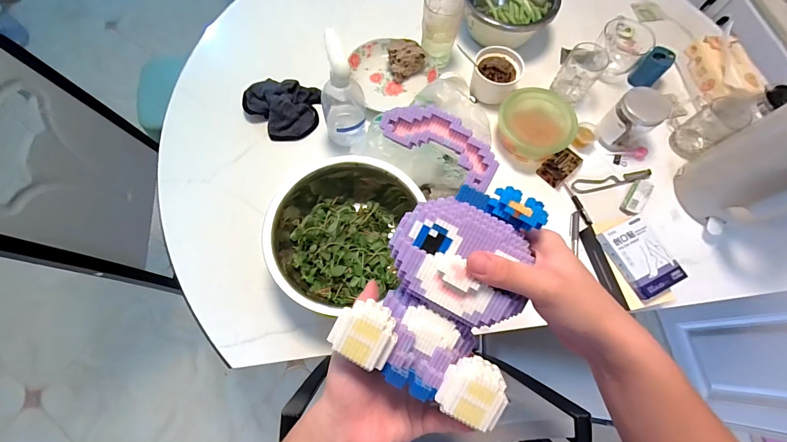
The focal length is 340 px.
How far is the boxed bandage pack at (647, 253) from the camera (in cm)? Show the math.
Edge pixels: (617, 224), (665, 290)
Physical size ≈ 13.4 cm
Size in the image = sqrt((665 - 617)^2 + (290 - 224)^2) = 82 px
Distance from the camera = focal length * physical size / size in the image = 340 * 13.4 / 82 = 55.6 cm
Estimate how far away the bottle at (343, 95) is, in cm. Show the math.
Edge pixels: (334, 30), (334, 142)
Physical size ≈ 19.8 cm
Size in the image = 142 - 30 = 112 px
Distance from the camera = focal length * physical size / size in the image = 340 * 19.8 / 112 = 60.1 cm
